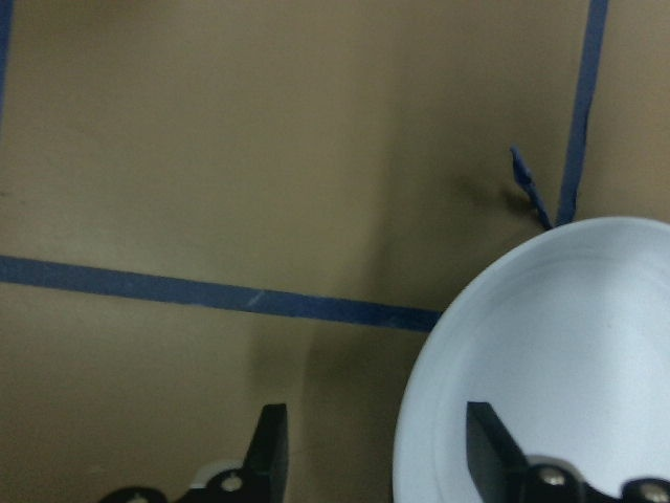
the surface at 520,93 distance to camera - 219 mm.
estimated depth of the surface at 3,323 - 183 mm.
camera depth of the surface at 402,105 - 209 mm.
